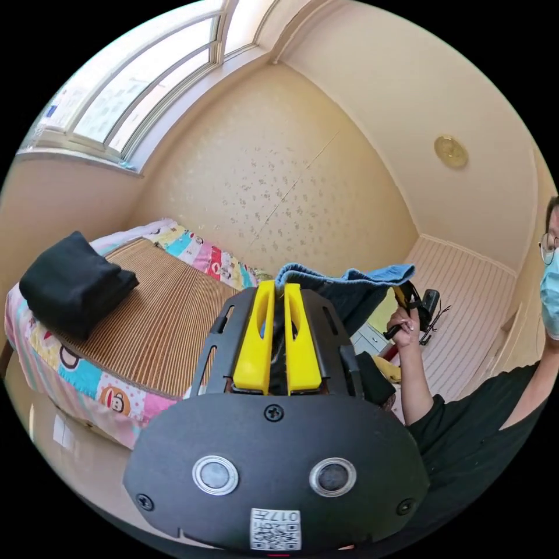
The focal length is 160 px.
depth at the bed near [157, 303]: 0.49 metres
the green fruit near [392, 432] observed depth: not visible
